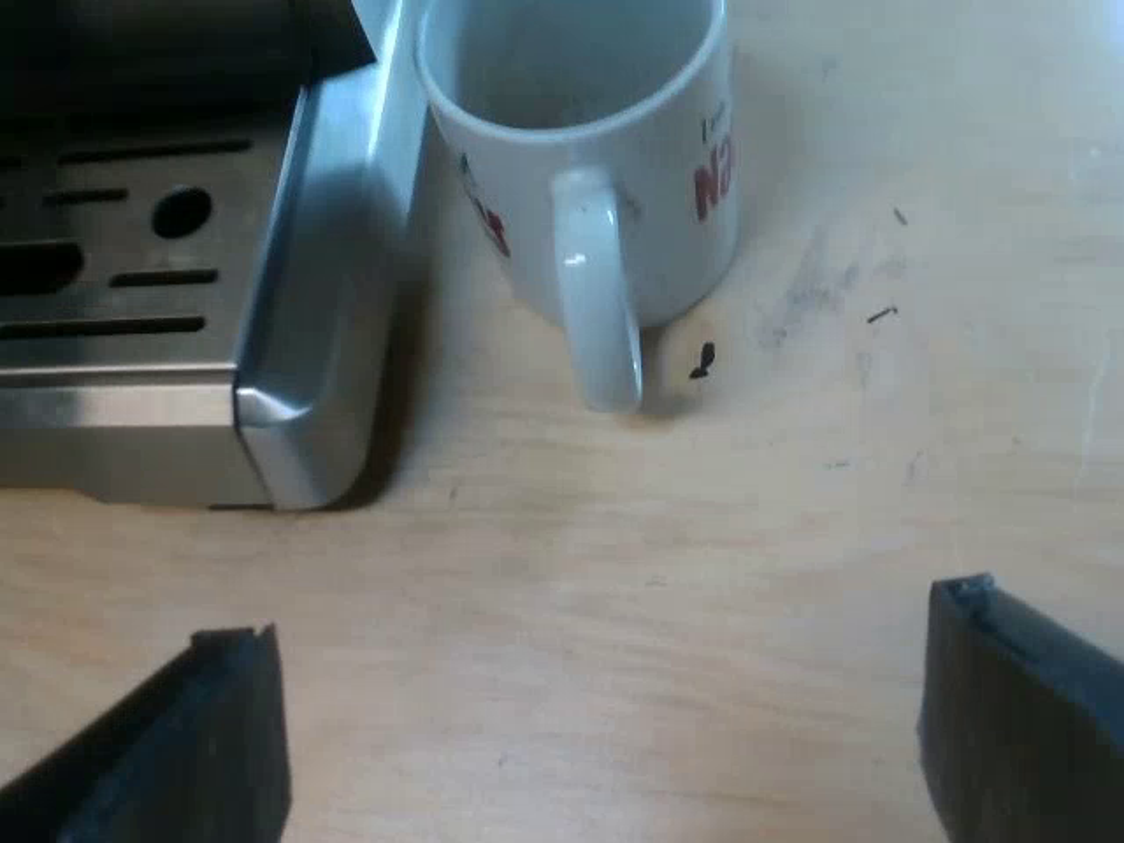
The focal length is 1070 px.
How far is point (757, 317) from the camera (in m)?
0.34
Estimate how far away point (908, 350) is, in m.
0.33
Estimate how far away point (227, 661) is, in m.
0.10
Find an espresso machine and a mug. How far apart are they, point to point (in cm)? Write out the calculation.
Espresso machine: at (208, 157), depth ≈ 33.3 cm
Mug: at (555, 113), depth ≈ 33.2 cm
Gap in the image plane ≈ 10.8 cm
Depth gap = 33.3 - 33.2 = 0.1 cm
Distance = sqrt(gap in the image plane^2 + depth gap^2) = sqrt(10.8^2 + 0.1^2) = 10.8 cm
